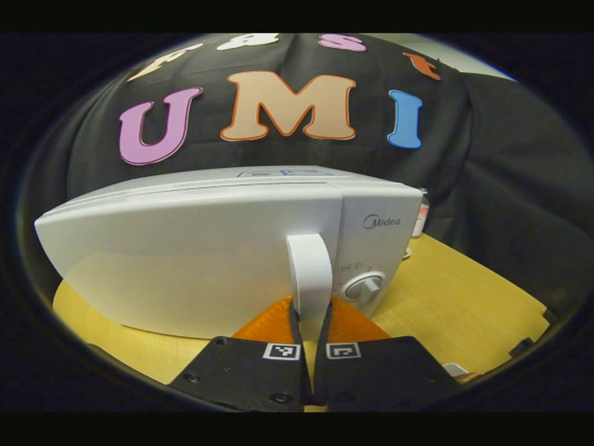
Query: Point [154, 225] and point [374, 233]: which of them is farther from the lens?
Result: point [374, 233]
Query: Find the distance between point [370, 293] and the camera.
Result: ~13.9 cm
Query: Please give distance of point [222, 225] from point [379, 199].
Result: ~9.8 cm
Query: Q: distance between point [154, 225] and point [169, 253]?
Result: ~2.3 cm
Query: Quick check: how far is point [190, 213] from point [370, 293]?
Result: ~14.3 cm
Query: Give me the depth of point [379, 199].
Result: ~11.8 cm
